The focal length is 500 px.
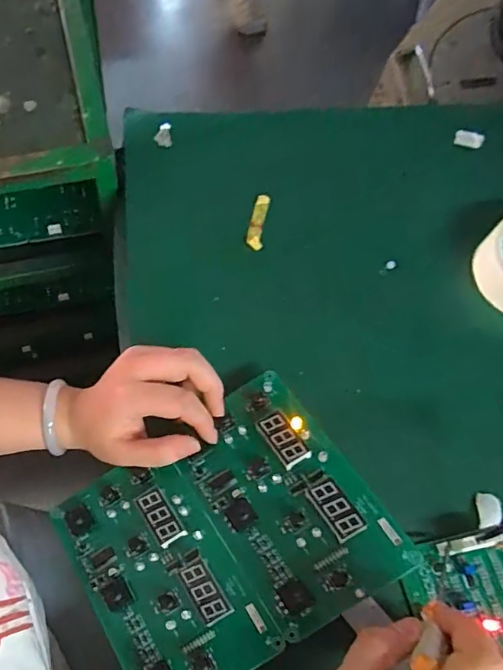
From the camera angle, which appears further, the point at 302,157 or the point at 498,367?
the point at 302,157

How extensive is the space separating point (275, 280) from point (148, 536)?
236mm

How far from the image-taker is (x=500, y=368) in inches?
17.85

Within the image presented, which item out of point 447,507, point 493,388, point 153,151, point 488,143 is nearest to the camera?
point 447,507

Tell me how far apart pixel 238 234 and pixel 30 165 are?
0.610 feet

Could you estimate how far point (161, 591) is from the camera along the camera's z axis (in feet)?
1.022

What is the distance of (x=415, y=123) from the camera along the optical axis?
537mm

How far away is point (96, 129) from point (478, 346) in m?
0.371

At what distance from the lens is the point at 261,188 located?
48.6cm

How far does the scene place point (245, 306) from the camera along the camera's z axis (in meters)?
0.438

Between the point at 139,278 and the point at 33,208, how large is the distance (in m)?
0.212

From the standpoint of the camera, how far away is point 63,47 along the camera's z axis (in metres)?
0.510

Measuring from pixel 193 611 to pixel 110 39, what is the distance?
5.885 ft

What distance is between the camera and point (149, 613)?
0.304m

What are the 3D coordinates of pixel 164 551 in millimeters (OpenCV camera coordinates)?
(-61, 153, 326)

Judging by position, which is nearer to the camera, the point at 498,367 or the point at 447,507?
the point at 447,507

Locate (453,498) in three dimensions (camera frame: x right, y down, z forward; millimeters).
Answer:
(144, 125, 389)

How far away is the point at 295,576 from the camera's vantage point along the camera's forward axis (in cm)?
31.4

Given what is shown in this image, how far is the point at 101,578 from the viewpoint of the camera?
315 millimetres

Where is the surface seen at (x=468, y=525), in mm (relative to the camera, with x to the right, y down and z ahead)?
(152, 142, 379)

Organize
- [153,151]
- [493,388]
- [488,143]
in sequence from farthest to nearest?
[488,143] > [153,151] > [493,388]

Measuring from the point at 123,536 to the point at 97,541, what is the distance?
0.020 metres

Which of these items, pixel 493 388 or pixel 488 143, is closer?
pixel 493 388
